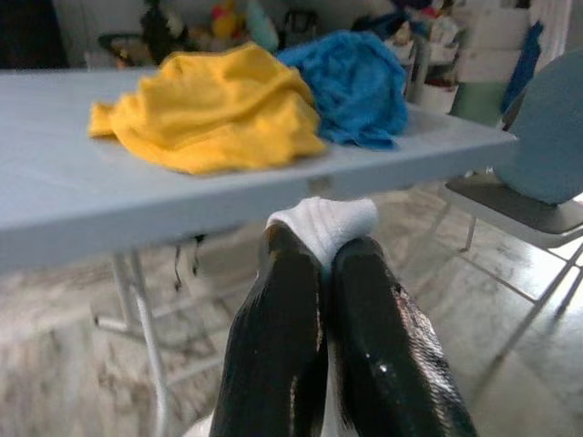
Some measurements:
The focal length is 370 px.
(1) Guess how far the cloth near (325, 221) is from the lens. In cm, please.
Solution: 8.5
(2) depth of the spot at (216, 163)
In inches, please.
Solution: 13.8
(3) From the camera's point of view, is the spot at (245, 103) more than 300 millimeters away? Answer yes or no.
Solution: yes
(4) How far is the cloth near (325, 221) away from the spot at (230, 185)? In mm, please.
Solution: 265
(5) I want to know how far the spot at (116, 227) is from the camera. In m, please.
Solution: 0.298
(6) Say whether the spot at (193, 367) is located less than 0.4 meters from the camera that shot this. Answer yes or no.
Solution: no
